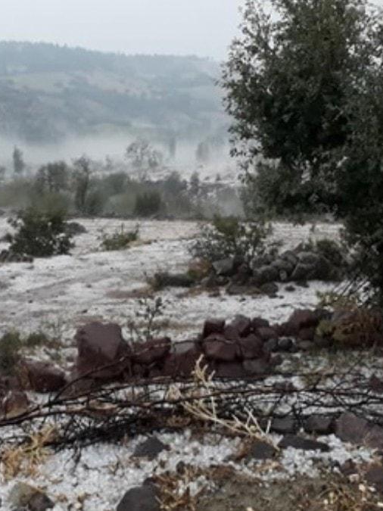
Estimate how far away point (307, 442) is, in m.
3.650
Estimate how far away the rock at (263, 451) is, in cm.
365.2
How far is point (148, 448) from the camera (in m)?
3.791
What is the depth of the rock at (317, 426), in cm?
391.6
